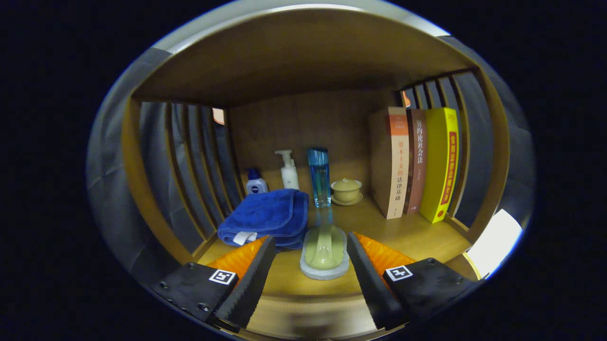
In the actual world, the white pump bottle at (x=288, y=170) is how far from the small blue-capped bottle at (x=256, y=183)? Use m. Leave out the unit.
0.107

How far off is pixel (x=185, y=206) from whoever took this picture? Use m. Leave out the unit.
0.238

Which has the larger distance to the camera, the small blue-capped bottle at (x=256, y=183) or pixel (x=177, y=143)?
small blue-capped bottle at (x=256, y=183)

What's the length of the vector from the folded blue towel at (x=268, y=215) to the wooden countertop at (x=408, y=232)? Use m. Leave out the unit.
0.293

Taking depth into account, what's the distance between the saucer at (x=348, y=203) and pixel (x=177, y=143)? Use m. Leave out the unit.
0.449

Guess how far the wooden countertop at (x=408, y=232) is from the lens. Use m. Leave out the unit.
0.258

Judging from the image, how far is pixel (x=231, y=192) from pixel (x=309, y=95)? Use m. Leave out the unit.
0.416

